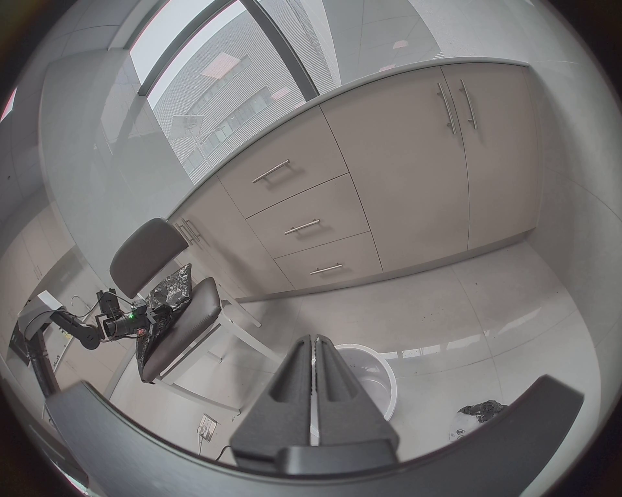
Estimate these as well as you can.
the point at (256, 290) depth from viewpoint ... 962 mm
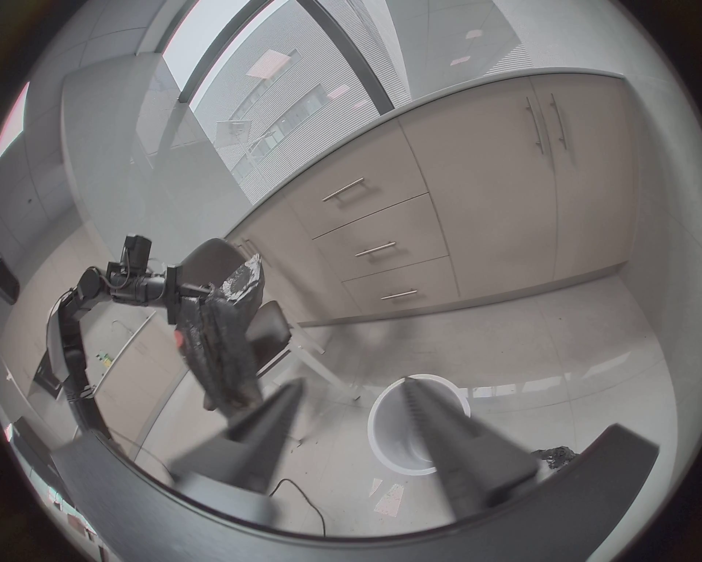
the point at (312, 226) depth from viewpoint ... 669 mm
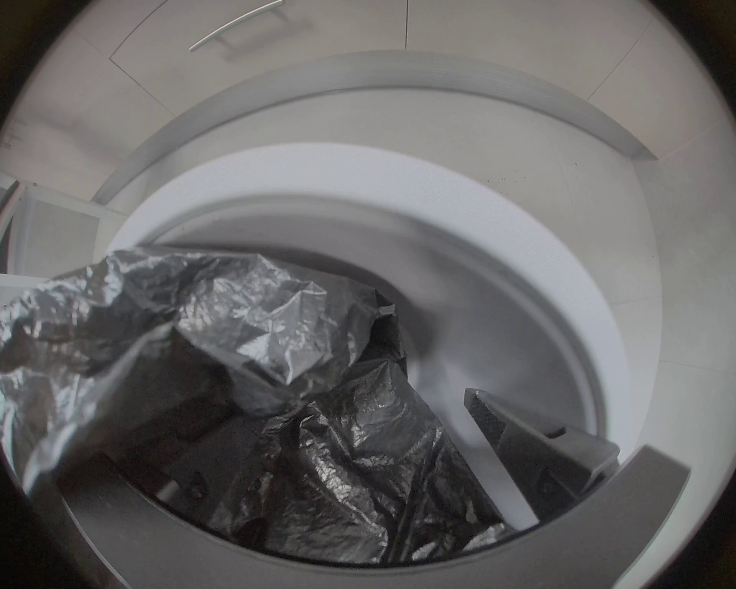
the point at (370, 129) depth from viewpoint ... 267 mm
